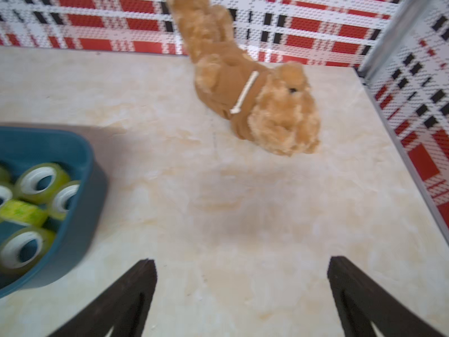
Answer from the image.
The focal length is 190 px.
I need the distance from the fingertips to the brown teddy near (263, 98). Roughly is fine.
21 centimeters.

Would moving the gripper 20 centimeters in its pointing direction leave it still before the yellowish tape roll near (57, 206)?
No.

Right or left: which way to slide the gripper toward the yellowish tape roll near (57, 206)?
Left.

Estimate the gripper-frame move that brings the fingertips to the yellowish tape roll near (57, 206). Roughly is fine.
Left 23 centimeters, then down 6 centimeters, then forward 13 centimeters.

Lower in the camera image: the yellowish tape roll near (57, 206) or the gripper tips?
The gripper tips.

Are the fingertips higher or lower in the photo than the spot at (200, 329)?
Higher.

